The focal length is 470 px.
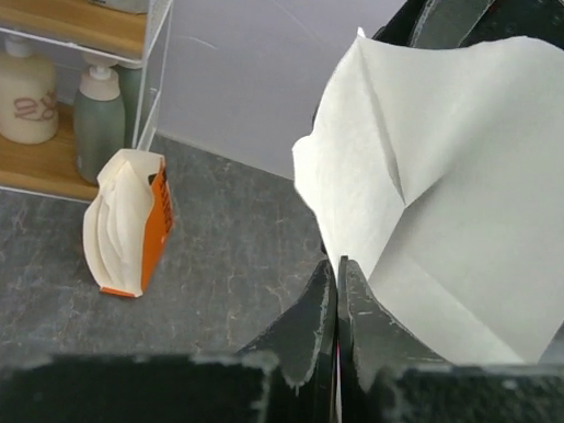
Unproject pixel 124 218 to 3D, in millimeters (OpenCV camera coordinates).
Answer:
(-190, 9, 607)

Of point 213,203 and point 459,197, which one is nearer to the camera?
point 459,197

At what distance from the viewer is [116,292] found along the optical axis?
0.627 m

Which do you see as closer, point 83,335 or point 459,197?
point 459,197

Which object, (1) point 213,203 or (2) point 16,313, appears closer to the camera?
(2) point 16,313

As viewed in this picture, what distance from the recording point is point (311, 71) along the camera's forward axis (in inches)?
30.29

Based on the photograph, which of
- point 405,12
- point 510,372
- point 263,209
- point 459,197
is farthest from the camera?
point 263,209

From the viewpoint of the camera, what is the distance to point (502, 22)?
174mm

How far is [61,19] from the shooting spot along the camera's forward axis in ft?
1.834

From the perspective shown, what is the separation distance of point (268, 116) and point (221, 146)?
0.100 meters

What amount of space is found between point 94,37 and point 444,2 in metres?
0.482

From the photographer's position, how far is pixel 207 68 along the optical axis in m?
0.802

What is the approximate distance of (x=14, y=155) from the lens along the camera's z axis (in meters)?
0.725

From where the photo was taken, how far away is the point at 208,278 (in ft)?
2.236

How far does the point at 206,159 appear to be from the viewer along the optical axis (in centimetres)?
84.7

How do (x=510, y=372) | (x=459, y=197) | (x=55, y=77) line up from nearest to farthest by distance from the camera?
(x=510, y=372)
(x=459, y=197)
(x=55, y=77)

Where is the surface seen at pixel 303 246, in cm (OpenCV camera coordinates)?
(3.8, 5.6, 77.1)

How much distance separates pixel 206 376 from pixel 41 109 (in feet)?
2.513

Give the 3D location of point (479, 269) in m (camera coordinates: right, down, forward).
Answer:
(0.068, 0.020, 0.156)

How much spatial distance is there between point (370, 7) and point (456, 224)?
24.38 inches

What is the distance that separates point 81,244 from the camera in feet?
2.188

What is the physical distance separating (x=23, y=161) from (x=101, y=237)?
8.30 inches

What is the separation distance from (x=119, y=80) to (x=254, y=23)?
0.730 ft
